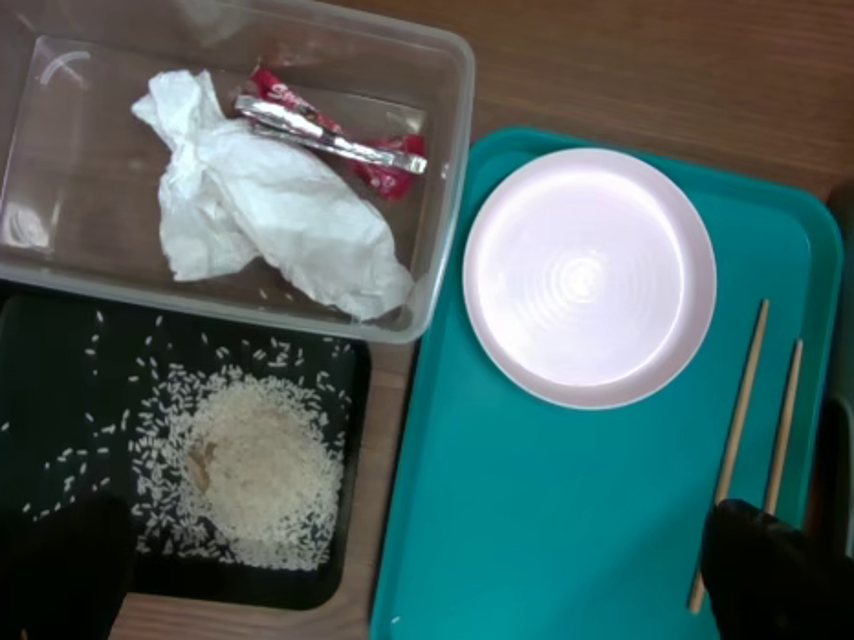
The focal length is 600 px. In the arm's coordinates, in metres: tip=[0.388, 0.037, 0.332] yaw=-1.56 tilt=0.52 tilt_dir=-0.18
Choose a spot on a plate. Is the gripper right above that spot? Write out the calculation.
Plate: pixel (589, 252)
Spot straight below the gripper: (371, 384)
Error right in the image ≈ 0.160 m
Error up in the image ≈ 0.098 m
Image right, in the arm's axes = (cos(yaw), sin(yaw)) = (cos(-1.56), sin(-1.56)) = (0.011, -1.000)
Image up, in the arm's axes = (-sin(yaw), cos(yaw)) = (1.000, 0.011)
Move = error right * image right + error up * image up = 0.160 * (0.011, -1.000) + 0.098 * (1.000, 0.011) = (0.100, -0.159) m
Goal = tip + move = (0.388, 0.037) + (0.100, -0.159) = (0.488, -0.122) m
Distance to move = sqrt(0.100^2 + (-0.159)^2) = 0.188 m
Lined up (within 0.02 m)? 0.188 >= 0.02, so no
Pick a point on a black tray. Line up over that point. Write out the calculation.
Black tray: pixel (35, 391)
Spot straight below the gripper: (371, 384)
Error right in the image ≈ -0.231 m
Error up in the image ≈ -0.007 m
Image right, in the arm's axes = (cos(yaw), sin(yaw)) = (cos(-1.56), sin(-1.56)) = (0.011, -1.000)
Image up, in the arm's axes = (-sin(yaw), cos(yaw)) = (1.000, 0.011)
Move = error right * image right + error up * image up = -0.231 * (0.011, -1.000) + (-0.007) * (1.000, 0.011) = (-0.010, 0.231) m
Goal = tip + move = (0.388, 0.037) + (-0.010, 0.231) = (0.378, 0.268) m
Distance to move = sqrt((-0.010)^2 + 0.231^2) = 0.231 m
Lined up already (within 0.02 m)? 0.231 >= 0.02, so no
